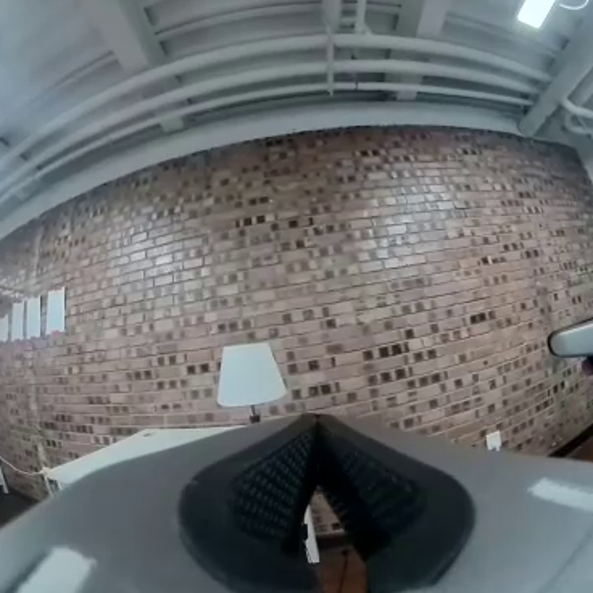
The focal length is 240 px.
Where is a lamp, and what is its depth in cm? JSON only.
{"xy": [247, 381], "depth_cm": 64.8}
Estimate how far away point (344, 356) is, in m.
1.12
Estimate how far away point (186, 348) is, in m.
1.12
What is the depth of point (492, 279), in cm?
120.3
